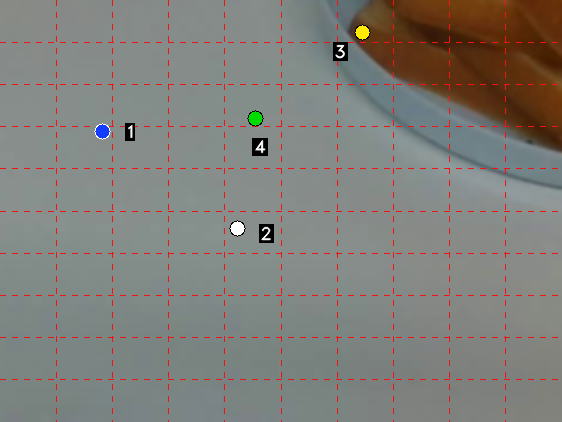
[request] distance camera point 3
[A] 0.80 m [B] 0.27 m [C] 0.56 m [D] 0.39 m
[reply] [D] 0.39 m
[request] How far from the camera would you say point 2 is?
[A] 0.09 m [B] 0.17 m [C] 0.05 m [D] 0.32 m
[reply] [D] 0.32 m
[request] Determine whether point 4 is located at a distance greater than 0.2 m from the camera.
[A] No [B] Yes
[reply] [B] Yes
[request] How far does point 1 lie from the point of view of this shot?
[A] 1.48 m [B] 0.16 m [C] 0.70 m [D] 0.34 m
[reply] [D] 0.34 m
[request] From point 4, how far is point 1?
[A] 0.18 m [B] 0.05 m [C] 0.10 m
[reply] [B] 0.05 m
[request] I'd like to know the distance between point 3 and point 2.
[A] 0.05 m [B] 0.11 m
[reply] [B] 0.11 m
